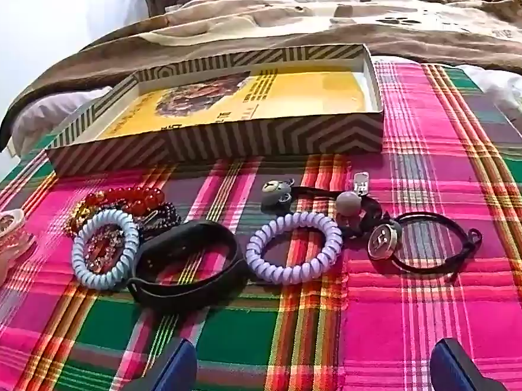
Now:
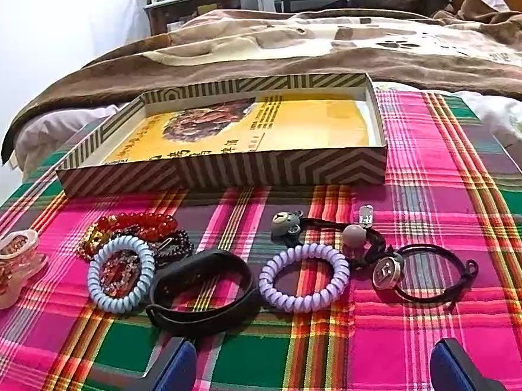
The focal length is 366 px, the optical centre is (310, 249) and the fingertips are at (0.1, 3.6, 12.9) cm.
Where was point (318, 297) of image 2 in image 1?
[308, 267]
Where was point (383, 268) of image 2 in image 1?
[379, 237]
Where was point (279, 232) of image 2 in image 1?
[269, 201]
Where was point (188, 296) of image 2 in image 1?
[172, 269]
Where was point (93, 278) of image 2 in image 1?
[77, 254]
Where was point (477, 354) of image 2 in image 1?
[482, 330]
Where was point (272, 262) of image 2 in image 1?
[261, 232]
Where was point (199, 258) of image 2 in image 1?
[184, 229]
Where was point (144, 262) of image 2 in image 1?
[128, 236]
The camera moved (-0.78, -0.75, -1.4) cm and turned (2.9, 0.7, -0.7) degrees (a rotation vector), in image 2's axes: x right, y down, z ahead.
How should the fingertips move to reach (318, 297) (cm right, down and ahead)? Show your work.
In image 1: (308, 267)
Lens distortion: small
Corrected for the turn = (308, 267) rotated by (-2.9, -0.7, 0.7) degrees = (303, 286)
Parallax in x = 303 - 318 = -15 px
Pixels from centre = 303 - 310 = -7 px
Depth = (focal length · move right - pixels from centre · move ahead) / parallax = (366 · (-0.78) - (-7) · (-1.4)) / (-15) = (-285.48 - 9.8) / (-15) = -295.28 / (-15) = 19.7 cm
Right of the camera = (x - centre x) · depth / focal length = (318 - 310) · 19.7 / 366 = 0.4 cm
Down from the camera = (y - centre y) · depth / focal length = (297 - 249) · 19.7 / 366 = 2.6 cm
Offset = (right, down, depth) - fingertips = (0.4, 2.6, 19.7) - (0.1, 3.6, 12.9) = (0.3, -1.0, 6.8) cm
Between the fingers? no
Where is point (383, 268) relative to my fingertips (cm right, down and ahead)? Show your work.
In image 1: (379, 237)
Lens distortion: small
Corrected for the turn = (379, 237) rotated by (-2.9, -0.7, 0.7) degrees = (374, 256)
Parallax in y = 256 - 268 = -12 px
Pixels from centre = 256 - 249 = 7 px
Depth = (focal length · move down - pixels from centre · move ahead) / parallax = (366 · (-0.75) - 7 · (-1.4)) / (-12) = (-274.5 - (-9.8)) / (-12) = -264.7 / (-12) = 22.1 cm
Right of the camera = (x - centre x) · depth / focal length = (383 - 310) · 22.1 / 366 = 4.4 cm
Down from the camera = (y - centre y) · depth / focal length = (268 - 249) · 22.1 / 366 = 1.1 cm
Offset = (right, down, depth) - fingertips = (4.4, 1.1, 22.1) - (0.1, 3.6, 12.9) = (4.3, -2.5, 9.2) cm
Between the fingers? no
